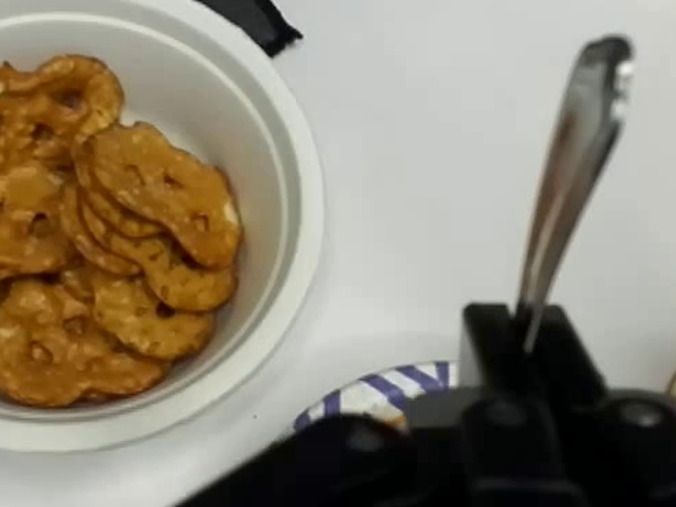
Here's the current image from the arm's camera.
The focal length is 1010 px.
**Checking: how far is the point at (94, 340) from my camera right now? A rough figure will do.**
The distance from the camera to the point at (94, 340) is 315 mm.

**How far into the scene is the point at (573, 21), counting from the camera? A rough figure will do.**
The point at (573, 21) sits 429 mm from the camera.

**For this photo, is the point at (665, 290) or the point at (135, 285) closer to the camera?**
Depth-wise, of the point at (665, 290) and the point at (135, 285), the nearer is the point at (135, 285).

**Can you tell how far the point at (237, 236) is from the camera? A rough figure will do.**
From the look of it, the point at (237, 236) is 336 mm from the camera.

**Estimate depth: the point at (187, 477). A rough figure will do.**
Measured from the camera, the point at (187, 477) is 329 mm away.

